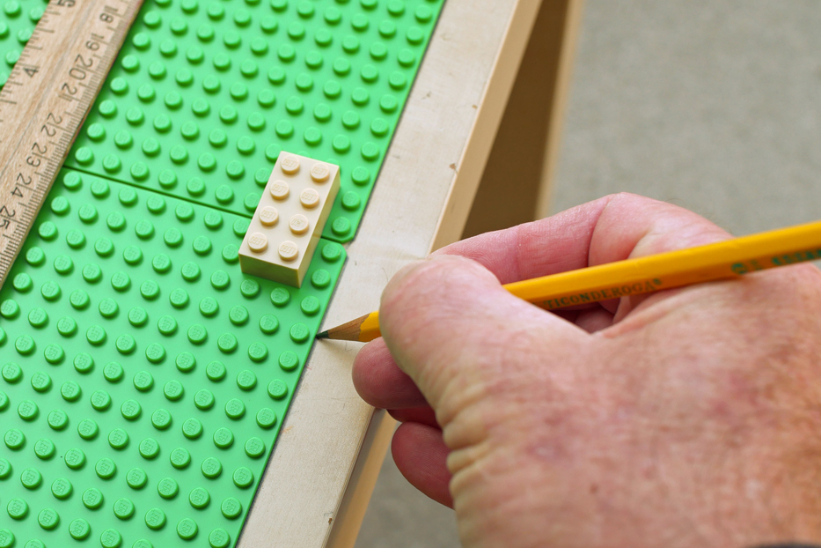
camera-to-cream lego brick distance (millimetres): 215
the cream lego brick physical width (millimetres): 17
true length of the cream lego brick (millimetres): 32
